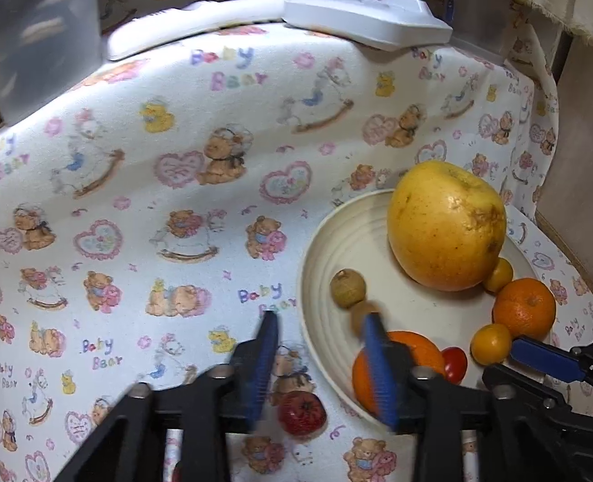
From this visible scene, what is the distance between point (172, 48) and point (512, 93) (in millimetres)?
289

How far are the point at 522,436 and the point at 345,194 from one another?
19.1 cm

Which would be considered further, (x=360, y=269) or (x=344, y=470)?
(x=360, y=269)

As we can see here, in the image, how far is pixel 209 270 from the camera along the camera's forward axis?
19.0 cm

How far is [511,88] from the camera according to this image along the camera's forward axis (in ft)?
0.593

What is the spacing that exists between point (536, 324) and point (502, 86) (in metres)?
0.211

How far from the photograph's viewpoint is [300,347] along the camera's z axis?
0.162m

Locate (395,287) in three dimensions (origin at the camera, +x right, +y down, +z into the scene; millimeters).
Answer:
(69, 32, 185)

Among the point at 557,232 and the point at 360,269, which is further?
the point at 557,232

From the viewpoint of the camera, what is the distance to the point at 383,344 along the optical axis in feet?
0.305

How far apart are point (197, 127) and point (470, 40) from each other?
0.246m

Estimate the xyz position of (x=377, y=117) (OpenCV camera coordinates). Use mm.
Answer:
(53, -82, 167)

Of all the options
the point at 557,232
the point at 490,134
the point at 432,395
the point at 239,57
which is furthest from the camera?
the point at 557,232

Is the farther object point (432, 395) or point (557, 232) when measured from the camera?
point (557, 232)

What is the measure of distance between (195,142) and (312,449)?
0.176 m

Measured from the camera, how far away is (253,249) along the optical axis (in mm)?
200

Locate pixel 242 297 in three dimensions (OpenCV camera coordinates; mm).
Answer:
(-37, 38, 185)

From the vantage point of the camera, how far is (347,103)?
0.150 metres

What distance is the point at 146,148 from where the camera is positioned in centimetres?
12.1

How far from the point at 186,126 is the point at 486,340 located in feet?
0.689

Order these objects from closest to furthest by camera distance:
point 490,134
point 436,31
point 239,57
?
point 239,57, point 436,31, point 490,134

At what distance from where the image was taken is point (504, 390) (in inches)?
2.30

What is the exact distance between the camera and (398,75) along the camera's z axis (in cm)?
14.4
